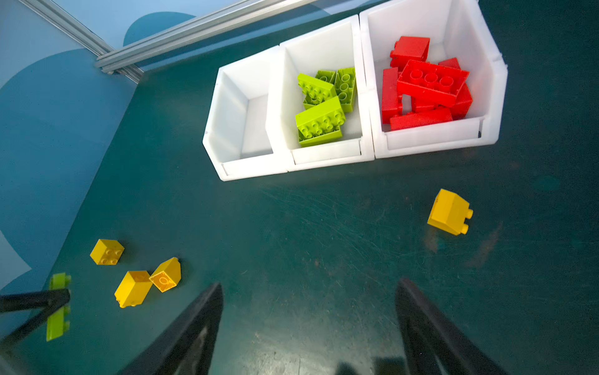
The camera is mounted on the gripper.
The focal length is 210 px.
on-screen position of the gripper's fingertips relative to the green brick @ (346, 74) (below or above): Below.
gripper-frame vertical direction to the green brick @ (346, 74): Up.
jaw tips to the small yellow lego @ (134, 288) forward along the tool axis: 16.9 centimetres.
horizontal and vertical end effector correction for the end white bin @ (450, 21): 18.8 centimetres right, then 13.8 centimetres up.
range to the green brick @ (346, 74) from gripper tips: 31.4 centimetres.
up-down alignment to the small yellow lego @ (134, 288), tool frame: 21.3 centimetres down.
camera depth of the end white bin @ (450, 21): 26.8 centimetres.
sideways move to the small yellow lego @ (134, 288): 27.5 centimetres left.
